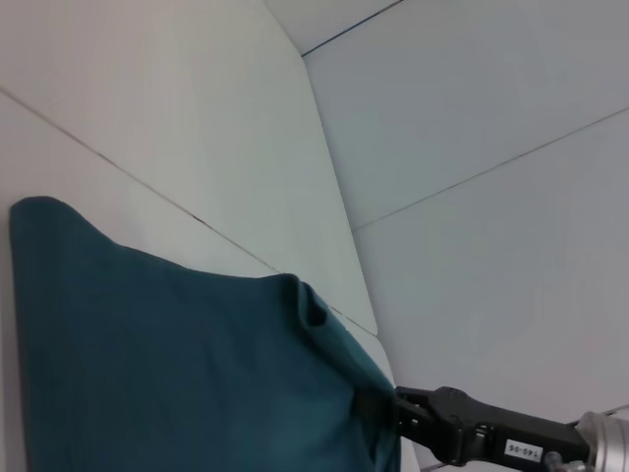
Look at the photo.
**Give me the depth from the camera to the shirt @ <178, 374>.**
Close to 0.381 m.

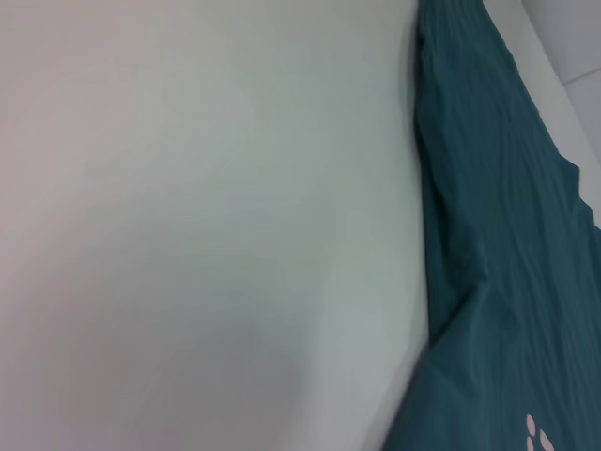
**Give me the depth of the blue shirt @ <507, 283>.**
Close to 0.416 m.

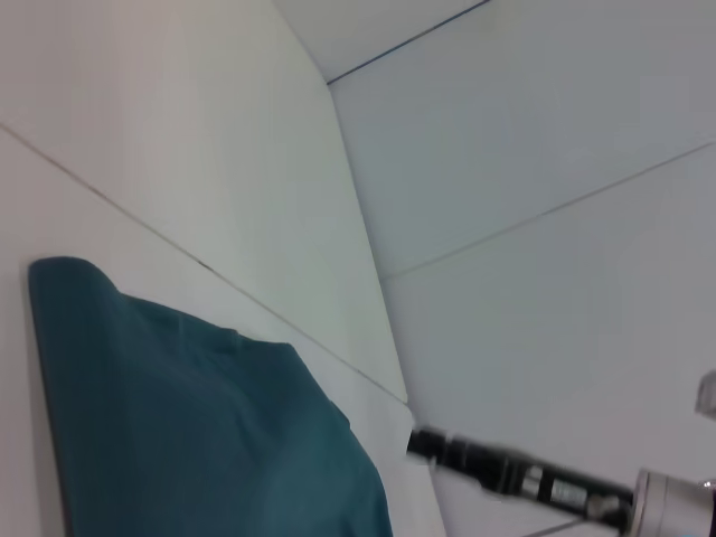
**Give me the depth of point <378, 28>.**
Close to 1.067 m.

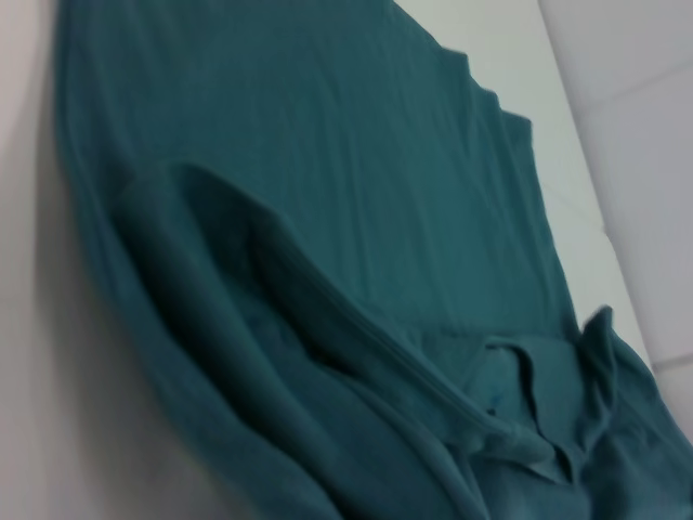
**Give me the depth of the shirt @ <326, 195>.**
Close to 0.343 m.

